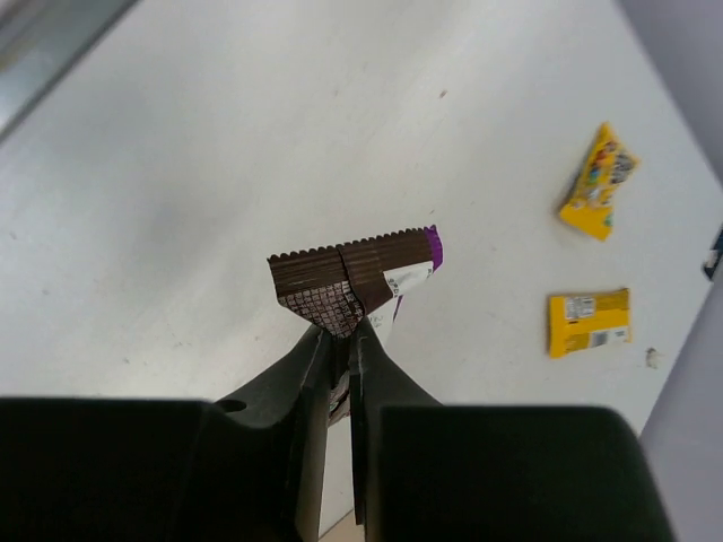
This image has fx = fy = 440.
Does the camera see the dark brown bar wrapper at [350, 277] from a shorter distance than the point at [106, 208]? Return a boolean.

true

depth of the point at [688, 66]
Use metres.

~0.541 m

Which of the point at [395, 57] and the point at [165, 180] is at the greater distance from the camera?

the point at [395, 57]

